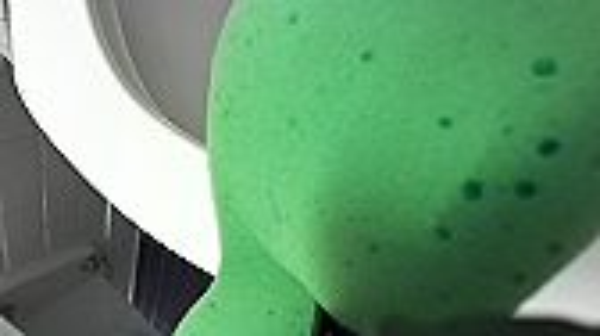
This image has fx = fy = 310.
### What's the depth of the point at (41, 194) in this frame? (in mm) Roughly is fine. Just the number.
647

### What depth does the camera see the point at (23, 55) at? (in mm) Roughly is fine. Just the number.
231

### Compute the depth of the point at (30, 241) in camera coordinates. (in mm) Roughly is fine. Just the number.
673

### If I'm looking through this camera, how far away is the point at (37, 33)? (in mm) Roughly is fine. Just the number.
221

### Depth reading at the point at (158, 266)? (in mm) Roughly is fine. Just the number.
988

### Estimate how far from the lens the point at (80, 55) is. (in mm) Roughly is fine. Just the number.
214

